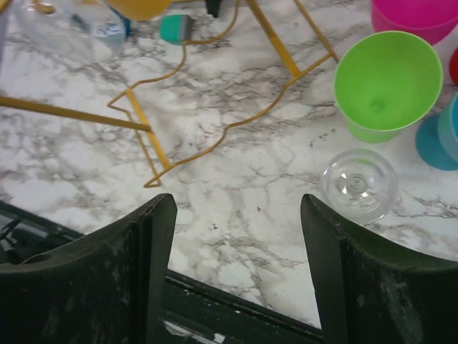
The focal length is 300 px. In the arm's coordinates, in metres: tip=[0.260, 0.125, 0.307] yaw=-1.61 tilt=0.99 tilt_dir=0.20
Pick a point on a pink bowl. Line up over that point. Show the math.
Pink bowl: pixel (424, 5)
Where the gripper would land: (316, 189)
Gap right in the image ≈ 0.121 m
Gap up in the image ≈ 0.164 m
Image right, in the arm's axes = (cos(yaw), sin(yaw)) = (cos(-1.61), sin(-1.61)) = (-0.039, -0.999)
Image up, in the arm's axes = (-sin(yaw), cos(yaw)) = (0.999, -0.039)
Move = gap right * image right + gap up * image up = 0.121 * (-0.039, -0.999) + 0.164 * (0.999, -0.039) = (0.159, -0.127) m
Target = tip + move = (0.260, 0.125) + (0.159, -0.127) = (0.419, -0.002) m
Length of the move = sqrt(0.159^2 + (-0.127)^2) = 0.203 m
Lined up already (within 0.02 m)? 0.203 >= 0.02, so no
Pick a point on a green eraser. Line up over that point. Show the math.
Green eraser: pixel (177, 26)
Where the gripper would land: (316, 189)
Gap right in the image ≈ -0.207 m
Gap up in the image ≈ 0.265 m
Image right, in the arm's axes = (cos(yaw), sin(yaw)) = (cos(-1.61), sin(-1.61)) = (-0.039, -0.999)
Image up, in the arm's axes = (-sin(yaw), cos(yaw)) = (0.999, -0.039)
Move = gap right * image right + gap up * image up = -0.207 * (-0.039, -0.999) + 0.265 * (0.999, -0.039) = (0.273, 0.196) m
Target = tip + move = (0.260, 0.125) + (0.273, 0.196) = (0.533, 0.321) m
Length of the move = sqrt(0.273^2 + 0.196^2) = 0.336 m
Lined up already (within 0.02 m)? 0.336 >= 0.02, so no
